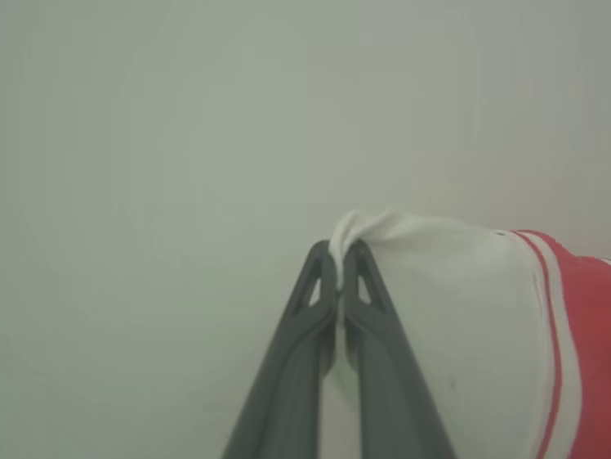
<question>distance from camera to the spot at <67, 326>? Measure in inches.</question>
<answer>10.6 in</answer>
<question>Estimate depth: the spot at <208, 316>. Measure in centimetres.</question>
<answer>27.0 cm</answer>
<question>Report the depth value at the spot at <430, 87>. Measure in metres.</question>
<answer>0.244 m</answer>
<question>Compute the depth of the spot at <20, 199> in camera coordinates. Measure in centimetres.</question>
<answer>25.0 cm</answer>
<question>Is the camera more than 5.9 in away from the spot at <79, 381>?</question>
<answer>yes</answer>
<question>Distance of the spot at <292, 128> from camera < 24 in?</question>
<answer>yes</answer>
